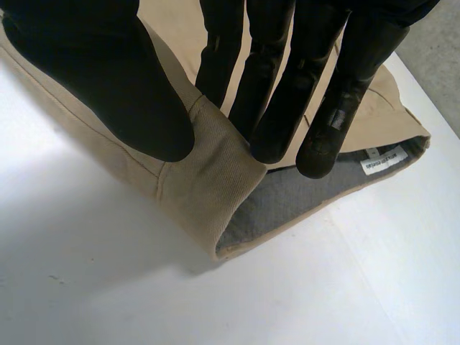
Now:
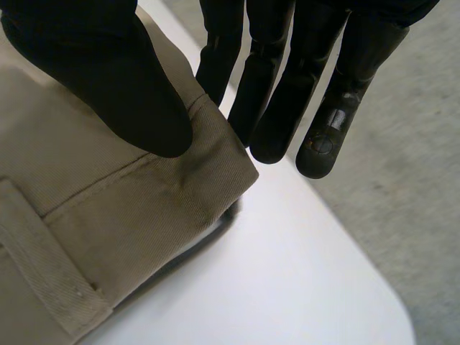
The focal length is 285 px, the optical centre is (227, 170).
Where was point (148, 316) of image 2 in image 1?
[363, 202]
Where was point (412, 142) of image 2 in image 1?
out of view
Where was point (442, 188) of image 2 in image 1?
out of view
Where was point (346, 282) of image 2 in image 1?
out of view
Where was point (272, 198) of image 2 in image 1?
[434, 153]
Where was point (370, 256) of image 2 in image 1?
out of view
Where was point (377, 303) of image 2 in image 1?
out of view
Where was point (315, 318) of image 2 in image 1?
out of view
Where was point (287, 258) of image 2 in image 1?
[449, 203]
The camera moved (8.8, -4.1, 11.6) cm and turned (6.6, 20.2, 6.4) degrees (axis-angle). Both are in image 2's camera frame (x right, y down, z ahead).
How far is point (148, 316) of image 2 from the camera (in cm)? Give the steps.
Same point in image 1: (363, 202)
Lens distortion: small
Without the rotation = (363, 202) rotated by (-6.6, -20.2, -6.4) degrees = (259, 222)
Shift in x = 259 - 148 = 111 px
Pixels from centre = 259 - 227 = 32 px
Depth = (focal length * move right - pixels from centre * move ahead) / shift = (285 * 8.8 - 32 * 11.6) / 111 = (2508 - 371.2) / 111 = 2136.8 / 111 = 19.3 cm
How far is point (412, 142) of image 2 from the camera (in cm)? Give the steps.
Same point in image 1: out of view, so can't triangulate
Depth ≈ 51.8 cm
